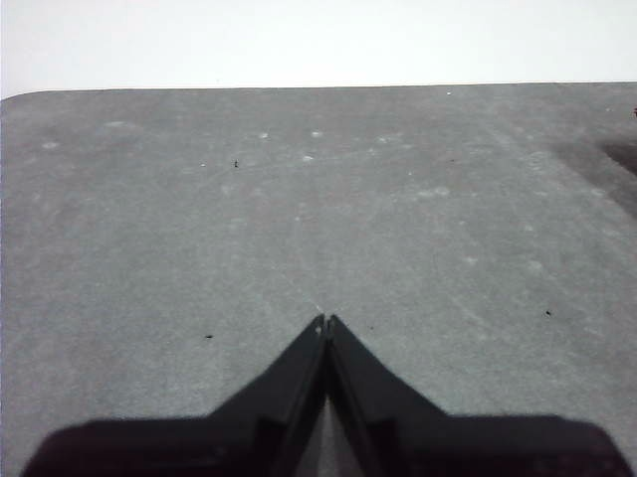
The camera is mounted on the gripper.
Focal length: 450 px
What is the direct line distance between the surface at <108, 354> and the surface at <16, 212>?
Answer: The distance is about 0.210 m.
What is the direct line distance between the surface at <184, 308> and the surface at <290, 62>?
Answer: The distance is about 0.497 m.
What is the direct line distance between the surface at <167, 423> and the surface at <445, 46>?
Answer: The distance is about 0.733 m.
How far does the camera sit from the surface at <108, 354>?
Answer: Its depth is about 0.262 m.
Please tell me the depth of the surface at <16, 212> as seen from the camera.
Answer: It's 0.390 m away.
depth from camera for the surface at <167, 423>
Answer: Approximately 0.057 m.
